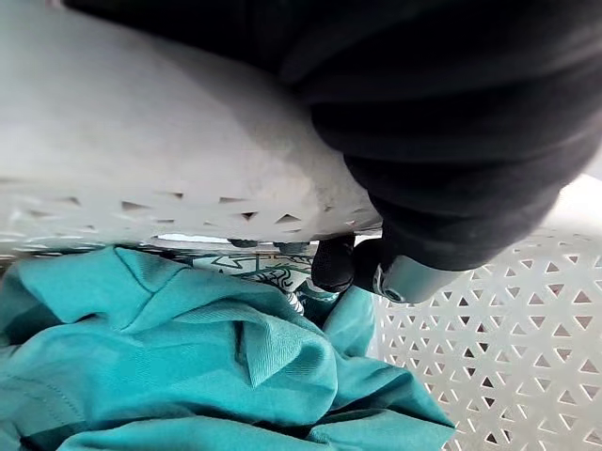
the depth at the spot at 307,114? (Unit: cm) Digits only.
6.4
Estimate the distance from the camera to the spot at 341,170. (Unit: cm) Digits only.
7.9
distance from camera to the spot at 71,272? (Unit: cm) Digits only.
11.4
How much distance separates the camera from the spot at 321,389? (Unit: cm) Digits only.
12.4
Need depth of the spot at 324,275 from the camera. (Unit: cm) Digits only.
11.4
